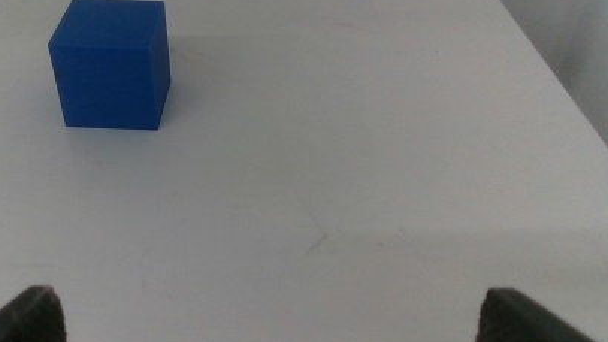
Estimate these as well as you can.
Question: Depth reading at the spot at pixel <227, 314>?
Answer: 27.3 cm

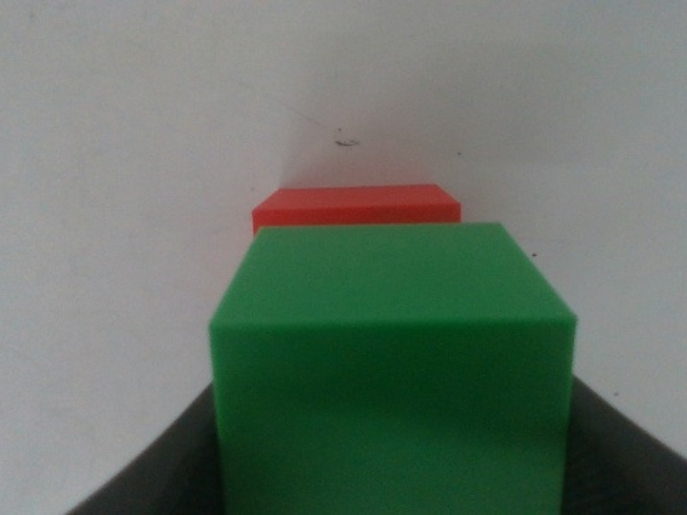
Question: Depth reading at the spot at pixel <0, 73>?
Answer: 19.4 cm

